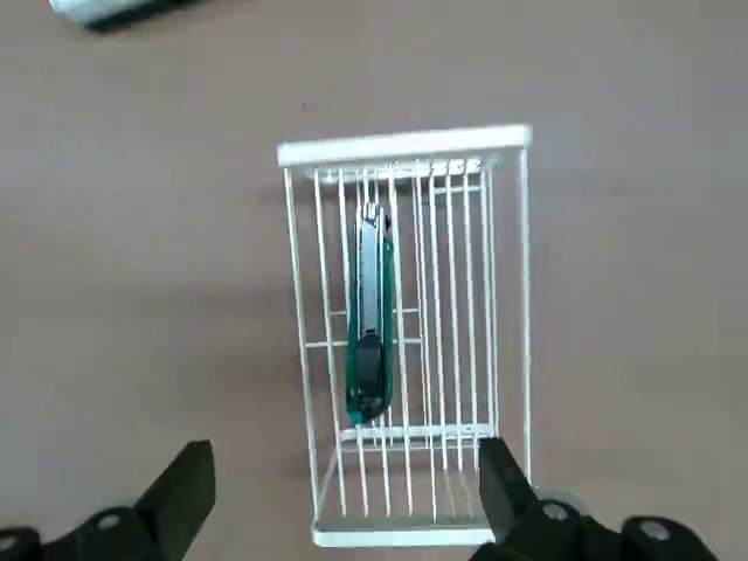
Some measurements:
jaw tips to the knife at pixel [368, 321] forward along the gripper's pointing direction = 236 millimetres
